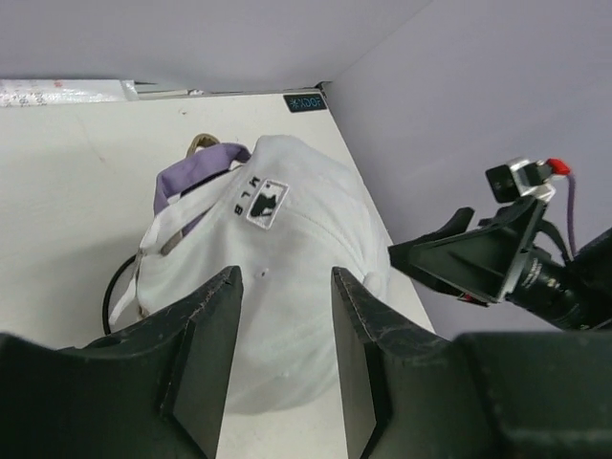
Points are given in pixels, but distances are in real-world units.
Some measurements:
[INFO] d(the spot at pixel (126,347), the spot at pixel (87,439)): 1.9cm.
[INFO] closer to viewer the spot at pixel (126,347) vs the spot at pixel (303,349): The spot at pixel (126,347).
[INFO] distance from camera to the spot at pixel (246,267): 20.0cm.
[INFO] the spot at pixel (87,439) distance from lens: 5.3cm.
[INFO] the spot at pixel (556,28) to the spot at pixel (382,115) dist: 28.9cm.
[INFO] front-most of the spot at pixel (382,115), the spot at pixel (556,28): The spot at pixel (556,28).
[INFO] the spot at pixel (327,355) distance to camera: 21.4cm.
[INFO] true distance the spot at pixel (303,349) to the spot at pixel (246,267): 5.5cm.
